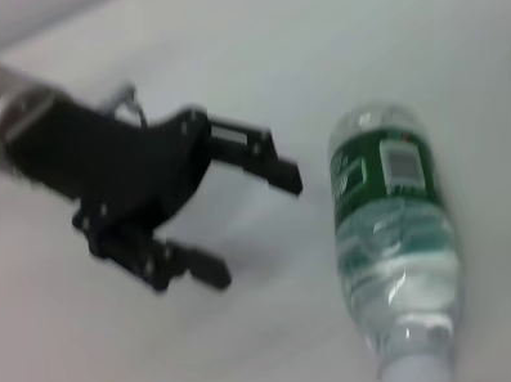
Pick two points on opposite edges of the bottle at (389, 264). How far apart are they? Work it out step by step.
True size ≈ 5.9 cm
Endpoints: (338, 268), (461, 259)
Size in the image = sqrt((461 - 338)^2 + (268 - 259)^2) = 123 px
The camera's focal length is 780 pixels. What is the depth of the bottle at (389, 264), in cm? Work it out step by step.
Depth = focal length * true size / size in the image = 780 * 5.9 / 123 = 37.4 cm
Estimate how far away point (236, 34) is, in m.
0.651
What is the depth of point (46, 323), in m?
0.475
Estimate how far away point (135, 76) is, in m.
0.654
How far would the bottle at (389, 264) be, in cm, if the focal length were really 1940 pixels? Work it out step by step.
Depth = focal length * true size / size in the image = 1940 * 5.9 / 123 = 93.1 cm
